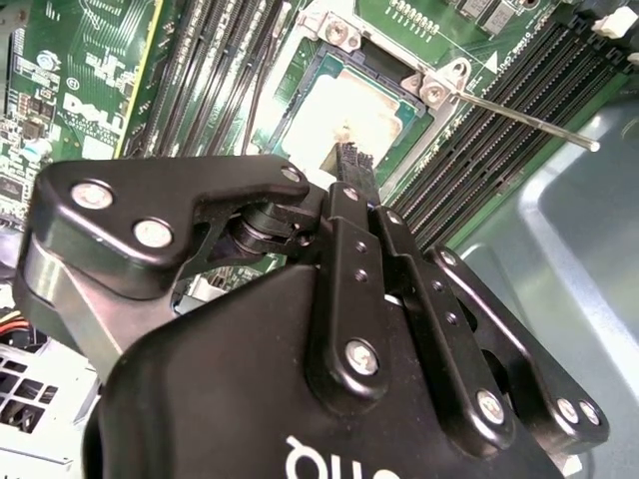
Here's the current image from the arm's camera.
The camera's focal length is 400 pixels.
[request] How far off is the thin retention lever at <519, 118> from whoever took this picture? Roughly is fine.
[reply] 128 mm.
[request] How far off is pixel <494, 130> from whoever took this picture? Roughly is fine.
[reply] 174 mm.
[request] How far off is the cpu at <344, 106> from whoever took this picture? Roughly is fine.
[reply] 167 mm.
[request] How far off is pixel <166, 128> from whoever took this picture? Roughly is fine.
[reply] 178 mm.
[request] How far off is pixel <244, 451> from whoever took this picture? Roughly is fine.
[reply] 52 mm.
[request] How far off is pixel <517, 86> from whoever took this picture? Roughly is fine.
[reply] 164 mm.
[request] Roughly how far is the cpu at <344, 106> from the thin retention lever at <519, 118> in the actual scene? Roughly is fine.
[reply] 69 mm.
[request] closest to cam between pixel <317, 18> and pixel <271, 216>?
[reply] Pixel <271, 216>.
